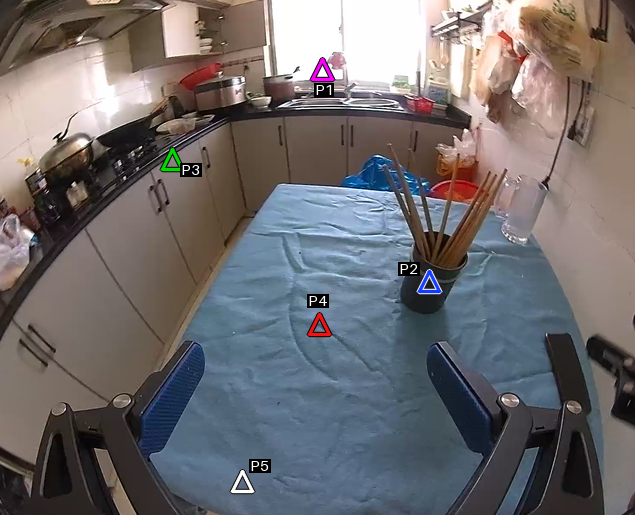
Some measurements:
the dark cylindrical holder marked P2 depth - 32.8 centimeters.
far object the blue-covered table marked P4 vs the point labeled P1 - The point labeled P1.
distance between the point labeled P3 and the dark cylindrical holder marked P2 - 113.8 centimeters.
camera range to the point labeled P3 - 99.4 centimeters.
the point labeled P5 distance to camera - 19.9 centimeters.
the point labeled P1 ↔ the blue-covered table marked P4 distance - 199.2 centimeters.
